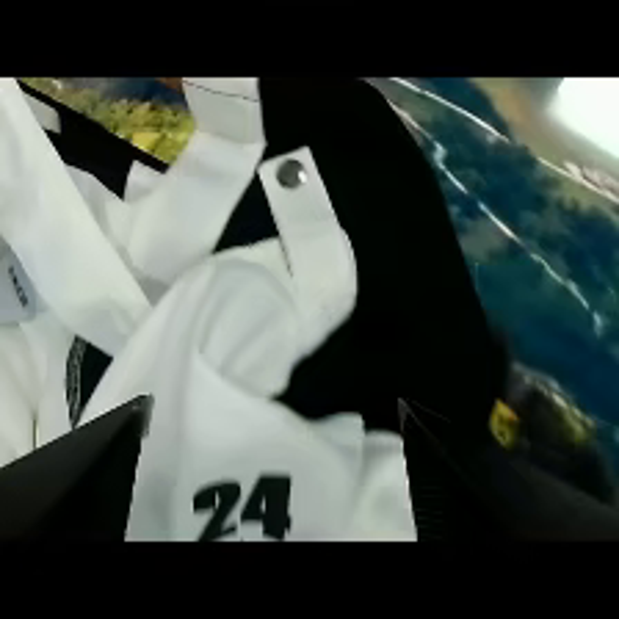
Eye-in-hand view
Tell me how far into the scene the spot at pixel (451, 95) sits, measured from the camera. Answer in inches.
13.3 inches.
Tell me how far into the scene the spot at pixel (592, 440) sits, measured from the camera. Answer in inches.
12.7 inches.
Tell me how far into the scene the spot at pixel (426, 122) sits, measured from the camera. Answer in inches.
13.4 inches.
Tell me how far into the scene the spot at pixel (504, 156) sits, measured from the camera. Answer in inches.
13.1 inches.
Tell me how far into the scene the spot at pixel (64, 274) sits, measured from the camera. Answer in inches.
12.0 inches.
